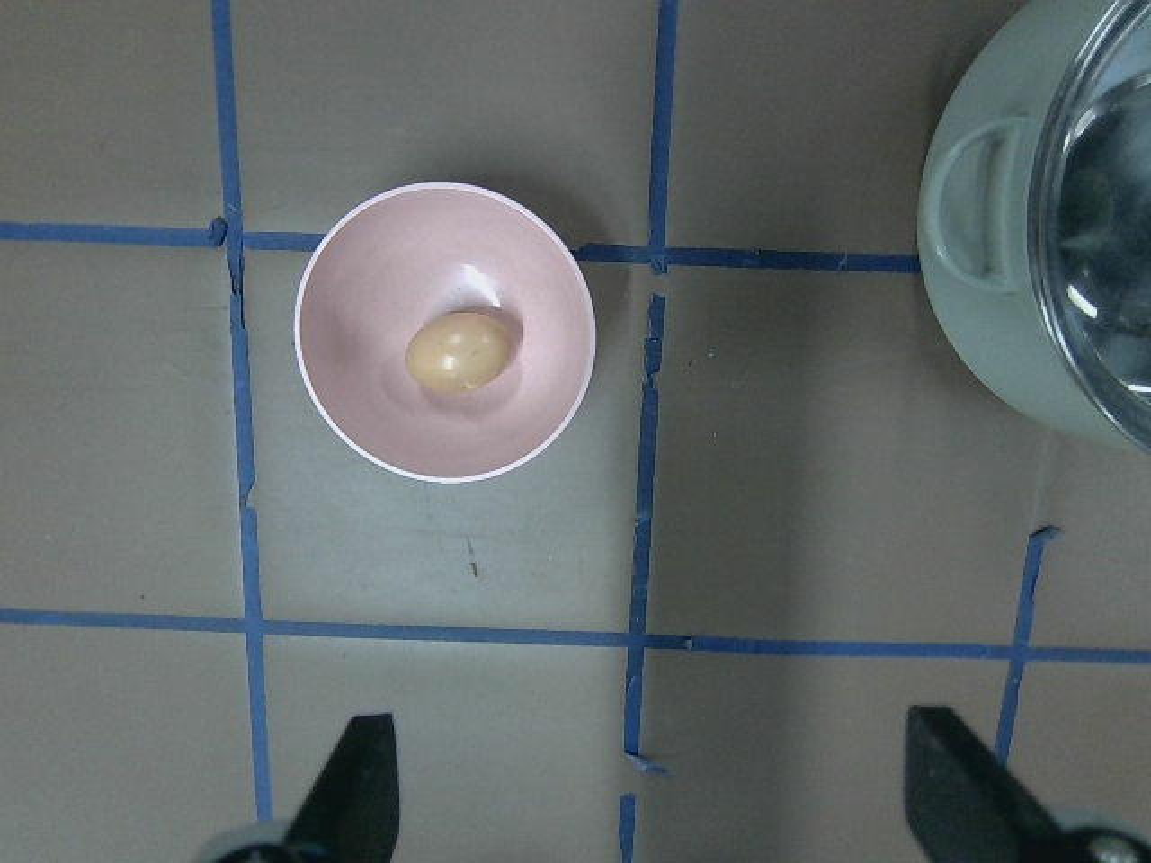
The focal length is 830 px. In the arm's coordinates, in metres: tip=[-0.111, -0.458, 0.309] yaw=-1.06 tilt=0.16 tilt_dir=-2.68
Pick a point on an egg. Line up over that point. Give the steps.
Egg: pixel (461, 351)
Spot straight below the gripper: (606, 389)
Offset right in the picture ~ -0.073 m
Offset up in the picture ~ 0.029 m
Picture right, in the arm's axes = (cos(yaw), sin(yaw)) = (cos(-1.06), sin(-1.06)) = (0.489, -0.872)
Picture up, in the arm's axes = (-sin(yaw), cos(yaw)) = (0.872, 0.489)
Move = offset right * picture right + offset up * picture up = -0.073 * (0.489, -0.872) + 0.029 * (0.872, 0.489) = (-0.010, 0.078) m
Goal = tip + move = (-0.111, -0.458) + (-0.010, 0.078) = (-0.121, -0.380) m
Length of the move = sqrt((-0.010)**2 + 0.078**2) = 0.079 m
Lined up already (within 0.02 m)? 0.079 >= 0.02, so no
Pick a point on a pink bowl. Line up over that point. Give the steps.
Pink bowl: pixel (428, 250)
Spot straight below the gripper: (606, 389)
Offset right in the picture ~ -0.092 m
Offset up in the picture ~ 0.077 m
Picture right, in the arm's axes = (cos(yaw), sin(yaw)) = (cos(-1.06), sin(-1.06)) = (0.489, -0.872)
Picture up, in the arm's axes = (-sin(yaw), cos(yaw)) = (0.872, 0.489)
Move = offset right * picture right + offset up * picture up = -0.092 * (0.489, -0.872) + 0.077 * (0.872, 0.489) = (0.022, 0.118) m
Goal = tip + move = (-0.111, -0.458) + (0.022, 0.118) = (-0.089, -0.340) m
Length of the move = sqrt(0.022**2 + 0.118**2) = 0.120 m
Lined up already (within 0.02 m)? 0.120 >= 0.02, so no
